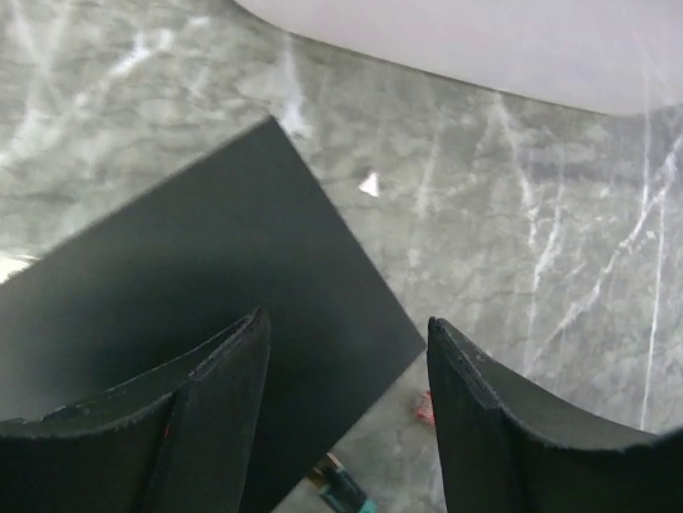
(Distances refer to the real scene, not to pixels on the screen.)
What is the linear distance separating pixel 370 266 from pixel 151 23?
111 millimetres

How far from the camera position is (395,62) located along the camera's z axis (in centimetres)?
21.6

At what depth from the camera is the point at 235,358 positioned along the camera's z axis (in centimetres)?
11.5

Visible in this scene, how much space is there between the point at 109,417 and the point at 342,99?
161 millimetres

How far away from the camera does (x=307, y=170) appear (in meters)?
0.167

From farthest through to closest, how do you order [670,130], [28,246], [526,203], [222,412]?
[670,130] > [526,203] > [28,246] > [222,412]

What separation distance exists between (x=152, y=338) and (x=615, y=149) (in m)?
0.275

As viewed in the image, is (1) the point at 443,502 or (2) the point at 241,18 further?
(1) the point at 443,502

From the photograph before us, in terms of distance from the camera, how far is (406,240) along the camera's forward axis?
21.3 centimetres

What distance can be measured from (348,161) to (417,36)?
63 millimetres

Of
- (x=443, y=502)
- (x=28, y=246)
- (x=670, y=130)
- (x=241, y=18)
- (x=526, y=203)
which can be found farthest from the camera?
(x=670, y=130)

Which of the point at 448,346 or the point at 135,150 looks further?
the point at 135,150

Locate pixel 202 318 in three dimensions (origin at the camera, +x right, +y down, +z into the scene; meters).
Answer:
(-0.040, 0.018, 0.146)

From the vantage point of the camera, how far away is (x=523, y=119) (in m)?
0.254

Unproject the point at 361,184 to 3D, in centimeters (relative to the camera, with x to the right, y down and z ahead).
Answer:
(0.8, -2.9, 20.5)

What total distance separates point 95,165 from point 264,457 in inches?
4.15

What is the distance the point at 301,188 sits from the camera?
0.540ft

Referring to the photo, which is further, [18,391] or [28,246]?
[28,246]

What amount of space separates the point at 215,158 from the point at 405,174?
9.1 cm

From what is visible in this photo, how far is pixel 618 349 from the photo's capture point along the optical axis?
10.77 inches

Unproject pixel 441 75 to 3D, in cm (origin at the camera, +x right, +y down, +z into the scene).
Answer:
(4.6, -8.4, 23.0)

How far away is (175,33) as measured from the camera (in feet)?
0.577

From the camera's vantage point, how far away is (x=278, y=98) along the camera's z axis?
0.628 feet
